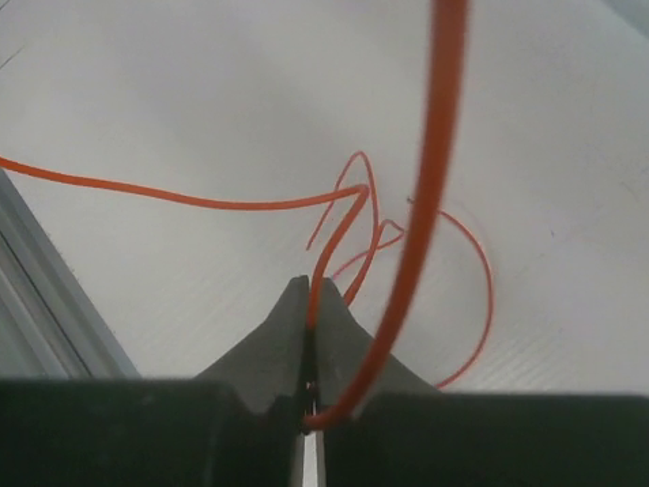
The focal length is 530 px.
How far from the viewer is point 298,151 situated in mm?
311

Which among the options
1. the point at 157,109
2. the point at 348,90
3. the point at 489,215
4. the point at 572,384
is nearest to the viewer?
the point at 572,384

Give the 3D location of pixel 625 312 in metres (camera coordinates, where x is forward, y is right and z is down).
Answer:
(0.260, 0.146, 0.033)

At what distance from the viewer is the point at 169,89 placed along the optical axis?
0.337m

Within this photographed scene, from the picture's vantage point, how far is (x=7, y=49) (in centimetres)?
37.3

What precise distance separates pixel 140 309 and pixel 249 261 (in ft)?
0.240

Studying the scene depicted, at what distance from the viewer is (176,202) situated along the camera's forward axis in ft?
1.055

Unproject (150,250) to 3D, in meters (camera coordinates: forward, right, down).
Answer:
(0.320, -0.106, 0.005)

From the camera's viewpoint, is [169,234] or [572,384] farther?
[169,234]

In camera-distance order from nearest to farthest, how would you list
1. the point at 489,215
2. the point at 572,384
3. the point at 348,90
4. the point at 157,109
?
1. the point at 572,384
2. the point at 489,215
3. the point at 348,90
4. the point at 157,109

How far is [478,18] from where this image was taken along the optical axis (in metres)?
0.302

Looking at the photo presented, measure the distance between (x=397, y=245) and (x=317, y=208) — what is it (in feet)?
0.164

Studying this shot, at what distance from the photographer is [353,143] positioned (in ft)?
0.998

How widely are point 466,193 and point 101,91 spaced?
0.245 m

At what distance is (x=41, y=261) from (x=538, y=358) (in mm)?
299

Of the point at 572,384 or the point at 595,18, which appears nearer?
the point at 572,384

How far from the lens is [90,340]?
0.318m

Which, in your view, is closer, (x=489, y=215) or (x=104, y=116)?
(x=489, y=215)

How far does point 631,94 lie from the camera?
0.277 meters

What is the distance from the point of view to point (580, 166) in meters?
0.276

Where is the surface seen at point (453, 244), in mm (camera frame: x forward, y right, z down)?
(283, 68, 0)

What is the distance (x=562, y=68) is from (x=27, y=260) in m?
0.341

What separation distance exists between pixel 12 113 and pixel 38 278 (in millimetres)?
121
